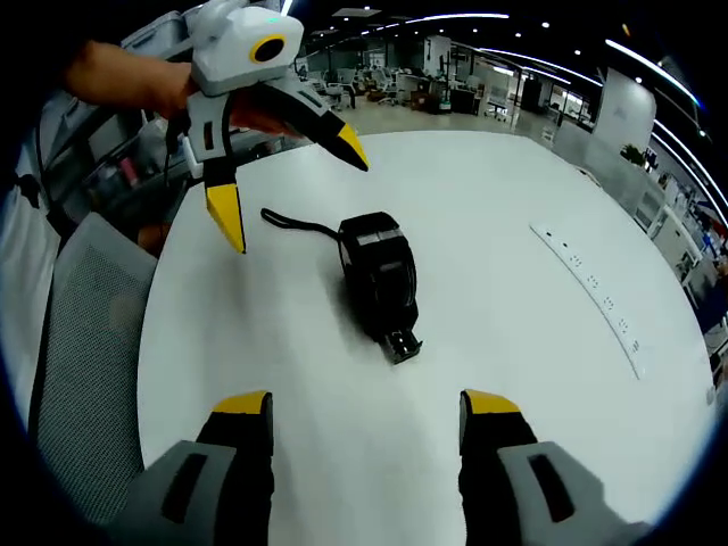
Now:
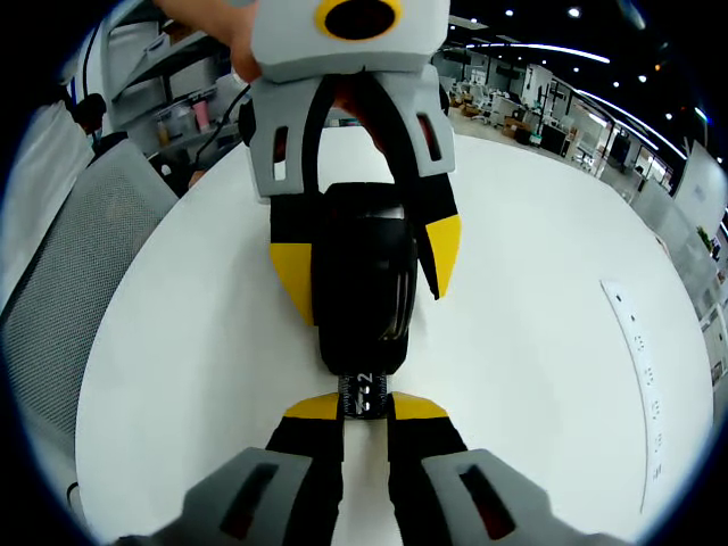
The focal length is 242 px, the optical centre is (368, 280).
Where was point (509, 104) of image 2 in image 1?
[412, 79]
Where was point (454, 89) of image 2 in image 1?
[356, 78]
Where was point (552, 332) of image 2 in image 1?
[500, 270]
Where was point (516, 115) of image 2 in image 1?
[422, 88]
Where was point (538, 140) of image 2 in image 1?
[448, 106]
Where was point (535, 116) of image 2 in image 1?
[440, 84]
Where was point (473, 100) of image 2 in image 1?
[377, 84]
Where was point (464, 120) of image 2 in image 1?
[372, 105]
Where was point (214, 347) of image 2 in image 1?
[276, 362]
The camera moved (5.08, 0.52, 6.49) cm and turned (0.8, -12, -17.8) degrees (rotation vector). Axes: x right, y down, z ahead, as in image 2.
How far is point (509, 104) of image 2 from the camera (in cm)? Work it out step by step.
In image 1: (412, 79)
Lens distortion: too large to triangulate
Depth ~ 306.5 cm
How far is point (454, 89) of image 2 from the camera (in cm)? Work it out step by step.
In image 1: (356, 78)
Lens distortion: too large to triangulate
Depth ~ 351.0 cm
